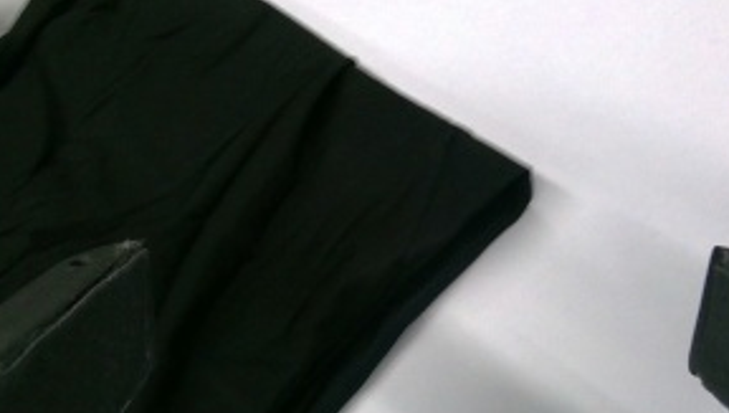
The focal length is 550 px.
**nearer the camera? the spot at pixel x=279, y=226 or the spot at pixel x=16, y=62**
The spot at pixel x=279, y=226.

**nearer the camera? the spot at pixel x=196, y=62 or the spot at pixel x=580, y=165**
The spot at pixel x=580, y=165.

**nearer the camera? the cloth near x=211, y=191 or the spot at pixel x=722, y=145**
The spot at pixel x=722, y=145.

